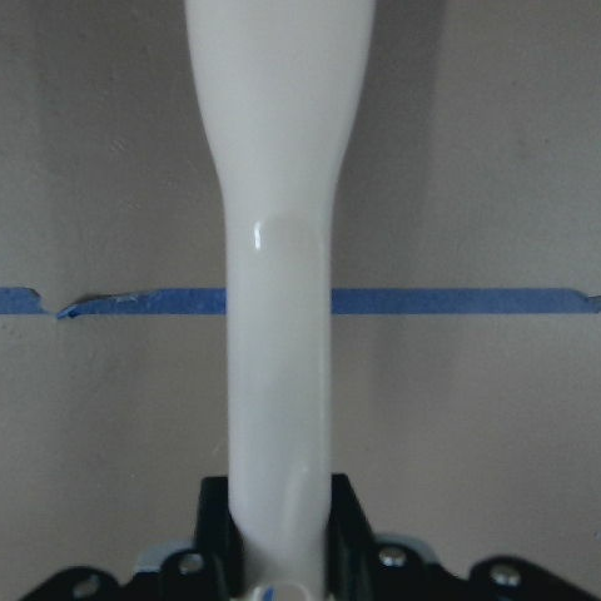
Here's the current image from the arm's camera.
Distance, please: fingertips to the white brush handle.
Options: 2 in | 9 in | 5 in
5 in

